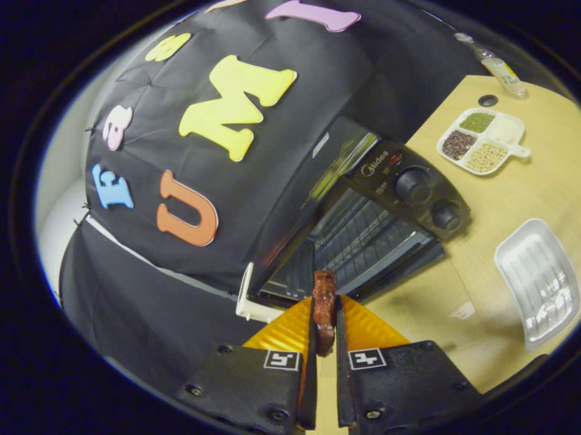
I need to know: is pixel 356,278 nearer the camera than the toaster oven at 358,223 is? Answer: Yes
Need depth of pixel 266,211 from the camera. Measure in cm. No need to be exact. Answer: 66 cm
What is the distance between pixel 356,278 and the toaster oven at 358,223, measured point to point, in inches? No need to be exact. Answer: 5 in
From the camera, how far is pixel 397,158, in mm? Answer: 134 mm
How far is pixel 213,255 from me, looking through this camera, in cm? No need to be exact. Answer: 79 cm
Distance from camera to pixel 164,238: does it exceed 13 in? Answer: Yes
